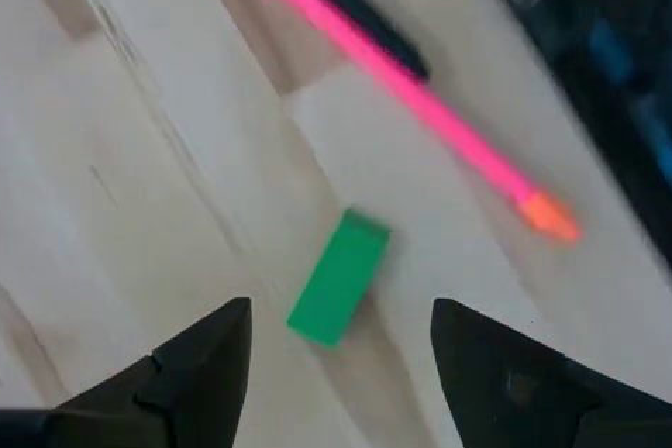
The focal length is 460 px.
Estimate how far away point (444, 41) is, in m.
0.179
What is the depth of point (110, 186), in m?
0.172
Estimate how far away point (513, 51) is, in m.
0.180
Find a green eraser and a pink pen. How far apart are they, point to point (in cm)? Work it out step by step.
Green eraser: at (338, 282), depth ≈ 16.9 cm
Pink pen: at (538, 207), depth ≈ 17.3 cm
Offset across the image ≈ 8.2 cm
Depth offset = 17.3 − 16.9 = 0.4 cm
Straight-line distance = √(offset across the image² + depth offset²) = √(8.2² + 0.4²) = 8.2 cm
